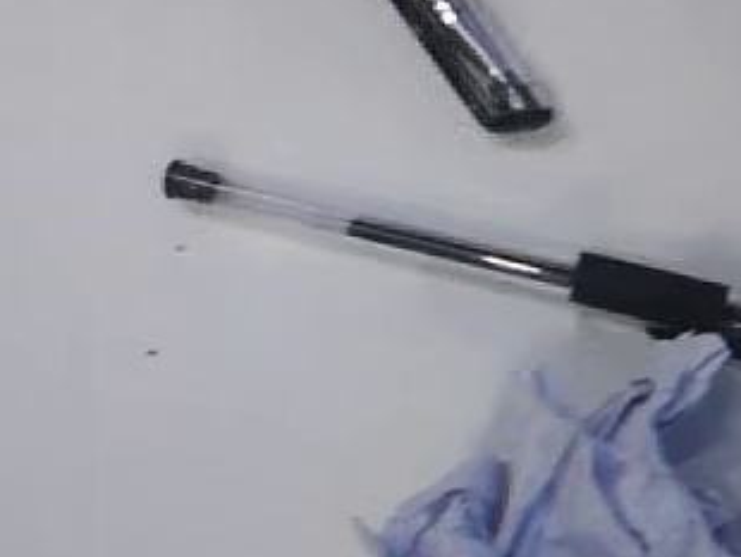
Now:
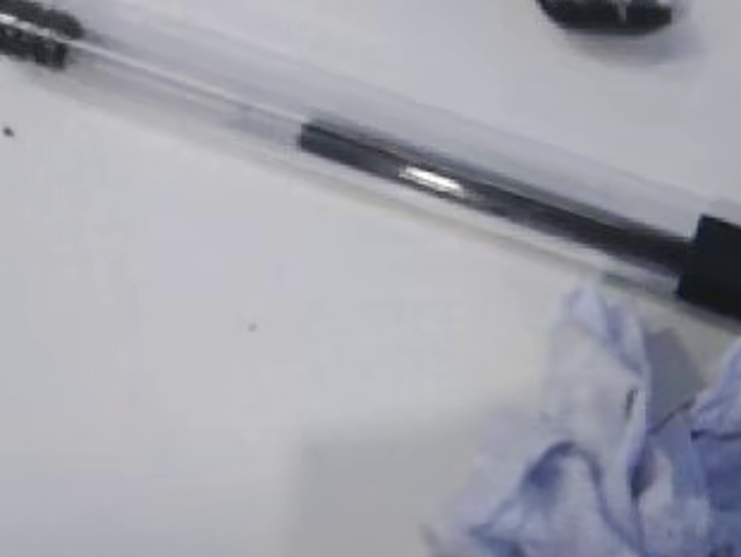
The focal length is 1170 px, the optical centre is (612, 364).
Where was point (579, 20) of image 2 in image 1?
[498, 125]
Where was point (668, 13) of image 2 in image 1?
[550, 113]
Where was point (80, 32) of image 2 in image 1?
[221, 180]
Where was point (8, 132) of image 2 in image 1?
[180, 248]
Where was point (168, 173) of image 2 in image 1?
[273, 253]
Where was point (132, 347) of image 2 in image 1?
[263, 359]
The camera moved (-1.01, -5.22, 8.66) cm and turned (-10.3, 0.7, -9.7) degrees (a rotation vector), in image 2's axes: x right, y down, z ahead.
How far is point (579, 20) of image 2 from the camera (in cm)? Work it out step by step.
Match in image 1: (498, 125)
Lens distortion: small
Corrected for the turn = (498, 125) rotated by (10.3, -0.7, 9.7) degrees = (540, -123)
Disparity in y = -123 - 20 = -143 px
Pixels from centre = -123 - 364 = -487 px
Depth = (focal length * move down - pixels from centre * move ahead) / disparity = (1170 * (-5.22) - (-487) * 8.66) / (-143) = (-6107.4 - (-4217.42)) / (-143) = -1889.98 / (-143) = 13.2 cm
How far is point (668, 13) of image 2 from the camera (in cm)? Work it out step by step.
Match in image 1: (550, 113)
Lens distortion: small
Corrected for the turn = (550, 113) rotated by (10.3, -0.7, 9.7) degrees = (596, -126)
Disparity in y = -126 - 13 = -139 px
Pixels from centre = -126 - 364 = -490 px
Depth = (focal length * move down - pixels from centre * move ahead) / disparity = (1170 * (-5.22) - (-490) * 8.66) / (-139) = (-6107.4 - (-4243.4)) / (-139) = -1864 / (-139) = 13.4 cm
